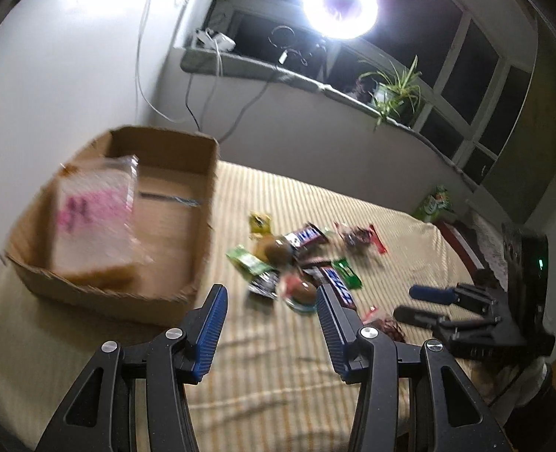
Could you check if pixel column 351, row 279 is closer to the camera than 610 millimetres? Answer: yes
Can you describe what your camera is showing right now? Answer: I see a cardboard box holding a clear-wrapped package beside a scatter of small colorful items on a patterned cloth, with windows behind and black gripper fingers in front.
What's the z-distance of the green packet seen at column 435, row 203 from the camera? No need to be exact. Write numbers in words. Answer: eight hundred ninety-five millimetres
Straight-line distance, pixel column 365, row 260 to the open cardboard box seen at column 174, row 169? No need to be exact. Write numbers in words. Answer: three hundred twenty-five millimetres
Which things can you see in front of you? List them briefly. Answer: cardboard box, clear-wrapped package, small colorful items, patterned cloth, green plant, cables, windows, bright light, gripper fingers
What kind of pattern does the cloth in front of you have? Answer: It has a small floral-looking print on a pale background.
Looking at this photo, what's the depth of the point seen at column 395, row 92? No need to be exact. Write numbers in words. Answer: six hundred twenty-five millimetres
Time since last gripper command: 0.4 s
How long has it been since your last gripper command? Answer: It has been 0.4 s since my last gripper command.
